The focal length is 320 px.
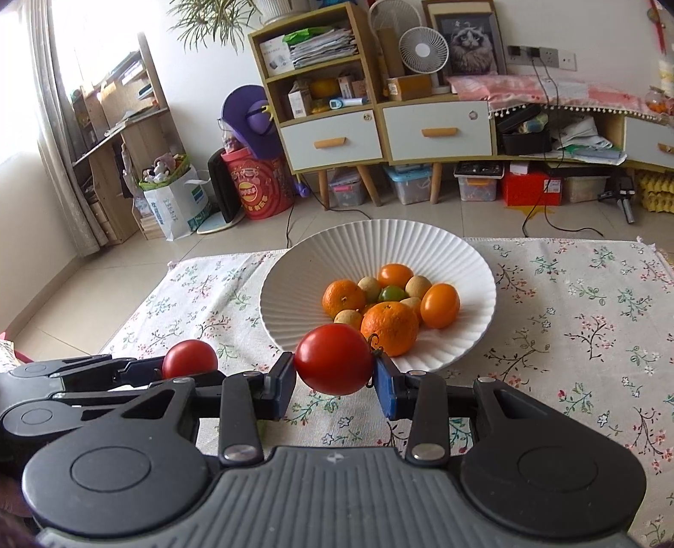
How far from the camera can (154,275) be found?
51.08 inches

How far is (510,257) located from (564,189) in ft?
3.072

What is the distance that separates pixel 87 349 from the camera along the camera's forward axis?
38.50 inches

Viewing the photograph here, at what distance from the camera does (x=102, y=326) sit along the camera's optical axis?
108.3 cm

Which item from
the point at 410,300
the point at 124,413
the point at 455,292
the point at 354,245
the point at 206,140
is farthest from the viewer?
the point at 206,140

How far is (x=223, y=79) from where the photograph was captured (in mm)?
1218

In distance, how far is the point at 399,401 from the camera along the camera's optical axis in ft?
0.303

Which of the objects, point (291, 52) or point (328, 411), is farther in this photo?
point (291, 52)

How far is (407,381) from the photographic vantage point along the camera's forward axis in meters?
0.098

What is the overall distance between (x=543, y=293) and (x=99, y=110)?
8.709 ft

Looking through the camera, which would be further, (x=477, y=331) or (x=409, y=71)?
(x=409, y=71)

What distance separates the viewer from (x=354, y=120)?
1003mm

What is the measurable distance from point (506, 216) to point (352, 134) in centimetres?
60.5

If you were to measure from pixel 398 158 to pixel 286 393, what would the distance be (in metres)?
1.073

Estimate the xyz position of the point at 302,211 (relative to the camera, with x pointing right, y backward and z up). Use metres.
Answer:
(-0.146, -1.347, 0.268)

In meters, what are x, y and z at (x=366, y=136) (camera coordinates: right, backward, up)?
(0.104, -1.031, 0.478)

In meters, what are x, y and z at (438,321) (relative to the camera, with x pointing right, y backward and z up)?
(0.078, -0.234, -0.036)

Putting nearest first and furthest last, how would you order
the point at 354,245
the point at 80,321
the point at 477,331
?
the point at 477,331
the point at 354,245
the point at 80,321

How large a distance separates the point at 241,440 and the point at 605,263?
1.273 feet

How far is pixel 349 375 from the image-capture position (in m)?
0.125

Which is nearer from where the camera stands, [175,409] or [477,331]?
[175,409]

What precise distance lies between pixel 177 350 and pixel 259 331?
14.4cm

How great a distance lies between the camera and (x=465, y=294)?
0.851 feet
